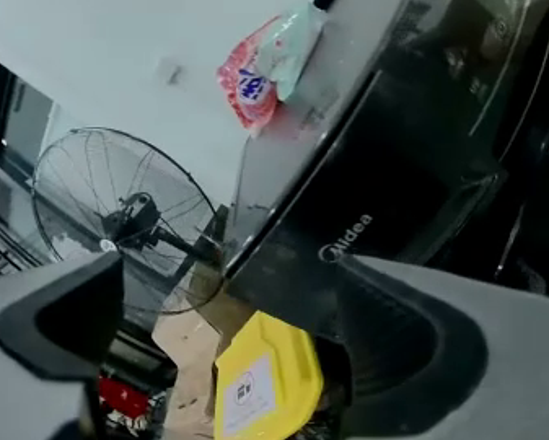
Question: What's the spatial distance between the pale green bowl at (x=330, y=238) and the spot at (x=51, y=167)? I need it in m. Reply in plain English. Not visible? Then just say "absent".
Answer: absent

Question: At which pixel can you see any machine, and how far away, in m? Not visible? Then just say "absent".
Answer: (x=437, y=103), 0.14 m

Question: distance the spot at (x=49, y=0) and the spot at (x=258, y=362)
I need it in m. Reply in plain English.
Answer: I get 1.60 m.

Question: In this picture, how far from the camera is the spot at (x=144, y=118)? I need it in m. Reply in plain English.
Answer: Its depth is about 0.85 m.

